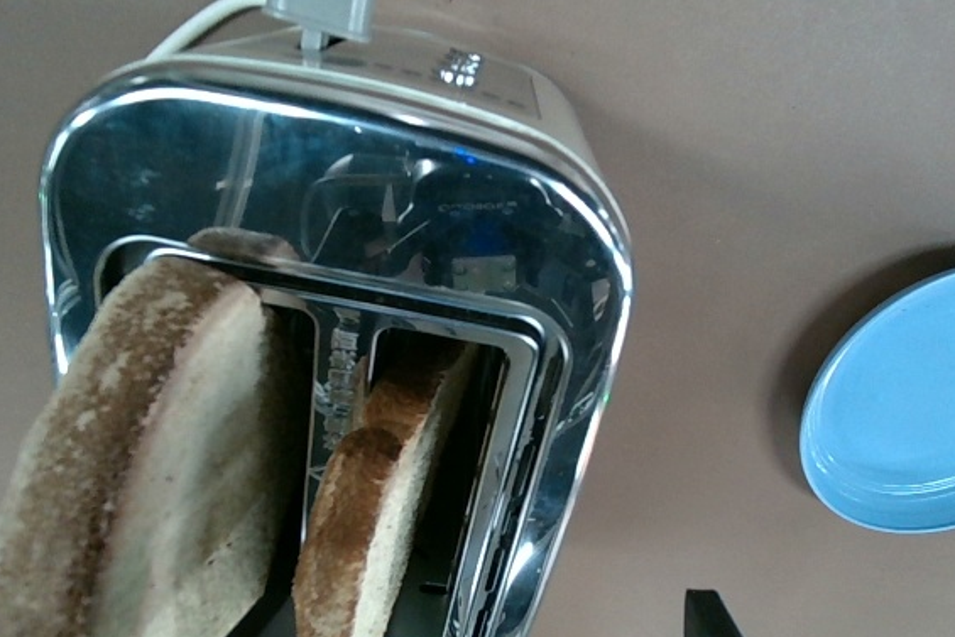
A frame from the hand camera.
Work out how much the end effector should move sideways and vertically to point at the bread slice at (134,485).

left by 6.4 centimeters, then up by 4.2 centimeters

